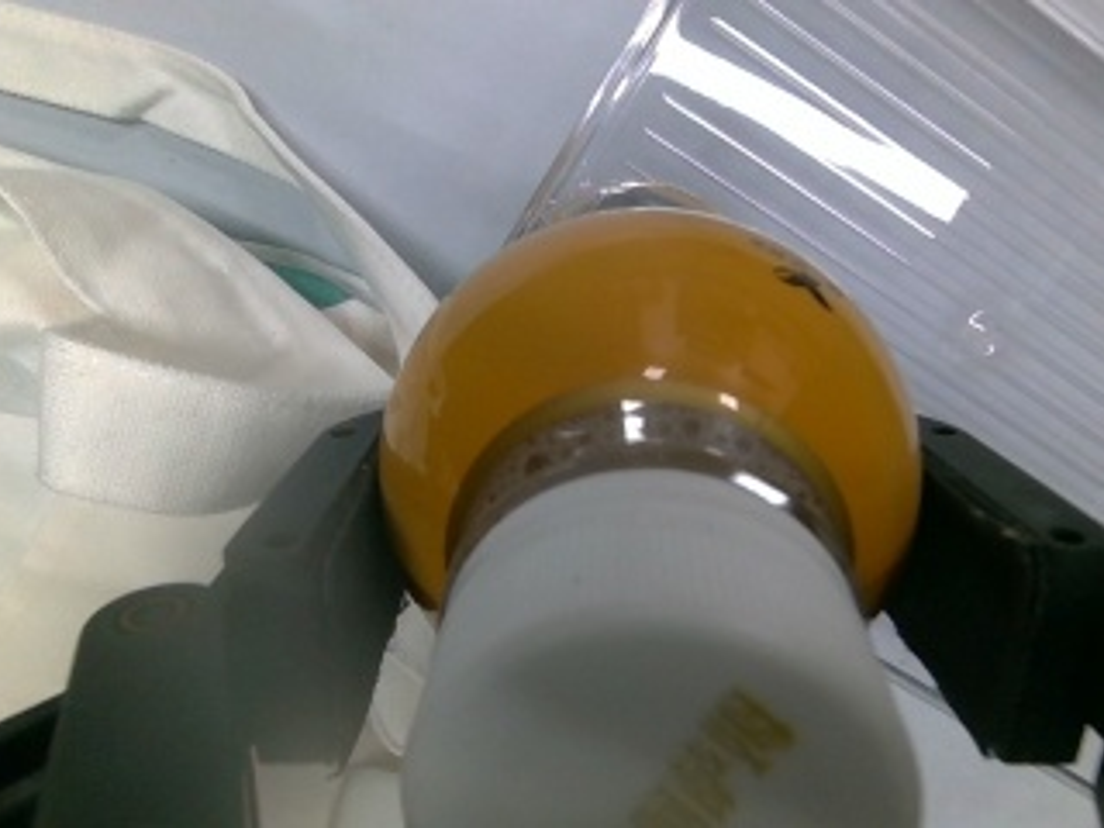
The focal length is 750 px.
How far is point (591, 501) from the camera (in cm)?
6.2
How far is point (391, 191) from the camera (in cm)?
21.8
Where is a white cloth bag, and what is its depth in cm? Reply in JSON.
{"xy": [94, 377], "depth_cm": 11.5}
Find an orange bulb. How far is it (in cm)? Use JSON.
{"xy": [650, 305], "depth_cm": 7.5}
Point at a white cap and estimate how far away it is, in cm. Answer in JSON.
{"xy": [660, 695], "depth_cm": 5.3}
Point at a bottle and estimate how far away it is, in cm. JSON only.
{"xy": [639, 363], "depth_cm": 7.3}
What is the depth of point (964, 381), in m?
0.226
